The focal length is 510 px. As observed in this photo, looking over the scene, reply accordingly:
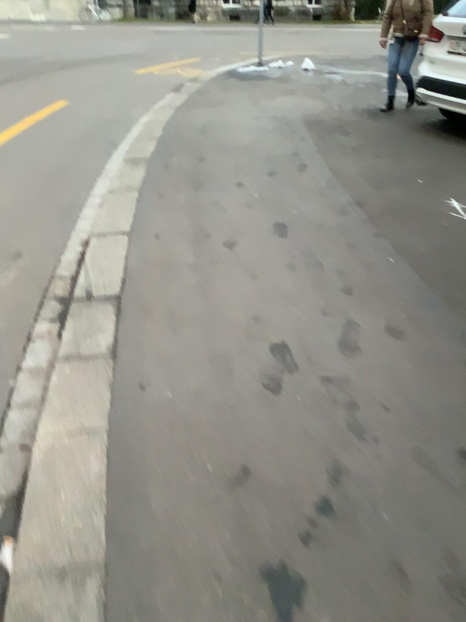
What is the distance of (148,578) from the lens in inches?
51.7

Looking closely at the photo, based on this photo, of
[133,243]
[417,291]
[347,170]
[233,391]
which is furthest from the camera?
[347,170]

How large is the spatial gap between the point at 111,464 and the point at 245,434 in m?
0.45

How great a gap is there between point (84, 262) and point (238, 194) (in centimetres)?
141

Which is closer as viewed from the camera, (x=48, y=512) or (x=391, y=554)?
(x=391, y=554)

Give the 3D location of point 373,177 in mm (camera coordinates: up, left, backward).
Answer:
(1059, -1185, -4281)

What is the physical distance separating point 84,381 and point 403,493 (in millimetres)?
1254

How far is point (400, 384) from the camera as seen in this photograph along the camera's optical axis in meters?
1.97

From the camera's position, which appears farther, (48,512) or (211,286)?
(211,286)

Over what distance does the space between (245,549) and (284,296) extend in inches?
55.4

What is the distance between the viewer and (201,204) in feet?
12.3

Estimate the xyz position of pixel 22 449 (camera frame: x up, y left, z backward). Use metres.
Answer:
(-0.52, 0.75, -1.84)

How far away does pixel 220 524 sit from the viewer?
4.73 feet

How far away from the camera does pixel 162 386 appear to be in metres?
2.00

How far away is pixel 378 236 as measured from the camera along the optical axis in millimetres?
3236

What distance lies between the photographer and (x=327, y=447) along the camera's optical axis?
1.69 meters

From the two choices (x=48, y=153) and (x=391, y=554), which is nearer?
(x=391, y=554)

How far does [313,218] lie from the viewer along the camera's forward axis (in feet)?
11.5

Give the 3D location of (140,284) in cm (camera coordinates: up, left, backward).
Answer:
(11, 49, -276)

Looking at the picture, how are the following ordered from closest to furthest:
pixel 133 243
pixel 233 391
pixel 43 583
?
pixel 43 583, pixel 233 391, pixel 133 243

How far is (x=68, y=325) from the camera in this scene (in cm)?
248

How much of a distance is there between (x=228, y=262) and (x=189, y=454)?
57.6 inches

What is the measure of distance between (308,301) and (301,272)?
12.5 inches
